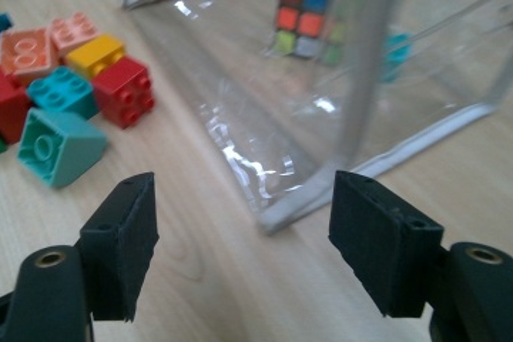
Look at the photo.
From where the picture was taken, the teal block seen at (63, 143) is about 16 centimeters away.
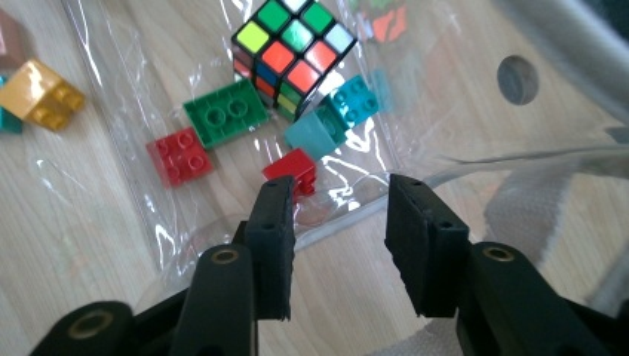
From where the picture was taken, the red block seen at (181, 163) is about 21 centimeters away.
